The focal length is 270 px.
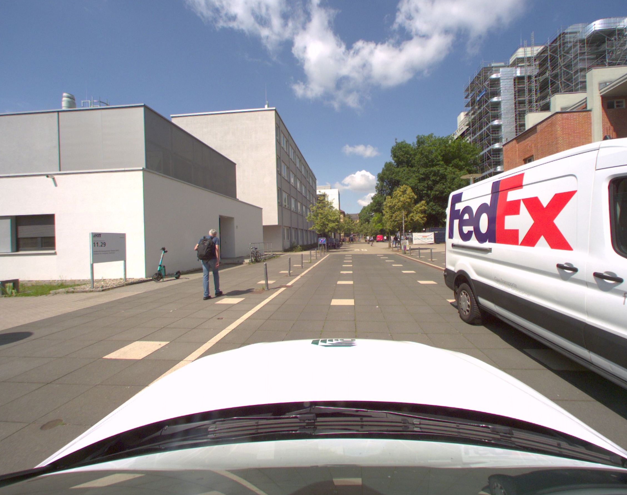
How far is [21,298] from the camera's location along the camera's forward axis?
8965mm

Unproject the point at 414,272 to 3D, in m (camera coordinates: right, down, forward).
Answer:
(4.49, 1.09, 11.69)

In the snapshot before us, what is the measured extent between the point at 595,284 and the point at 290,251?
30.1 m

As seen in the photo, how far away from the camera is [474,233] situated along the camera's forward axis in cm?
432

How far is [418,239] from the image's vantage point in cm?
4235

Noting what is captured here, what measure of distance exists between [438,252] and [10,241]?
2726 cm

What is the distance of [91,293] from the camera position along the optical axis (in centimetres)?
885

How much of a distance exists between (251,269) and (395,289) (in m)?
8.28

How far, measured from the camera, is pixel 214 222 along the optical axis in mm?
16734

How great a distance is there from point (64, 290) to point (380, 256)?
18945 millimetres

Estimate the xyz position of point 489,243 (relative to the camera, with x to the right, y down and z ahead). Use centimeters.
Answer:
(263, -5, 386)

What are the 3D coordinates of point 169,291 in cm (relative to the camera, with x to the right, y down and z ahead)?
(-439, 131, 865)

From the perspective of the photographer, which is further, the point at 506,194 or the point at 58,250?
the point at 58,250

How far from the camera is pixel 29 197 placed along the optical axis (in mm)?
11850

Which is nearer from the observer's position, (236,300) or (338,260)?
(236,300)

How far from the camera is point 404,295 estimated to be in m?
7.12

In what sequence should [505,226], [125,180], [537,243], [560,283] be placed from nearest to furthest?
[560,283] < [537,243] < [505,226] < [125,180]

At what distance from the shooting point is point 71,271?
1170 centimetres

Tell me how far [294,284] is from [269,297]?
2.06 meters

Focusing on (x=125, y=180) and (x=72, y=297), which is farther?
(x=125, y=180)

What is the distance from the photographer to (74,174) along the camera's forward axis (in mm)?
14114

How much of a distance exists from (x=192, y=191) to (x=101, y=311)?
9422 millimetres

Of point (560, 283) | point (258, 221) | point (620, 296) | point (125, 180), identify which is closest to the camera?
point (620, 296)
